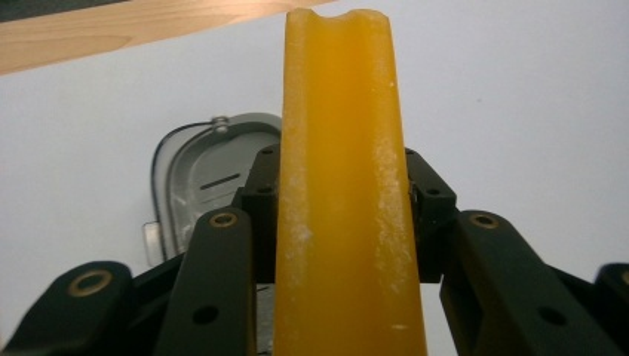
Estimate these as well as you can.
- How far does the camera sit from the surface at x=290, y=88 (centimetres)?
- It's roughly 8.9 cm from the lens.
- Guess how far the yellow-orange slab at x=344, y=149 is from the lens. Measure in centimetres.
- Roughly 8.2 cm.
- The surface at x=40, y=132 is how far from the camera (centimetres)?
- Its depth is about 20.8 cm.
- Please compute the straight-line distance between the surface at x=40, y=132 and the yellow-orange slab at x=344, y=149. Measure in centimetres.
- I'd say 22.6 cm.
- Depth reading at the surface at x=384, y=258 (centimetres)?
- I'd say 7.2 cm.
- Between the surface at x=132, y=177 and the surface at x=380, y=45, which is at greater depth?
- The surface at x=132, y=177 lies farther out.
- depth from camera for the surface at x=122, y=189
Measure in centimetres.
- I'd estimate 20.6 cm.
- Please report the distance between the lens and the surface at x=536, y=52. Measure in centimetres.
- 29.7 cm or so.
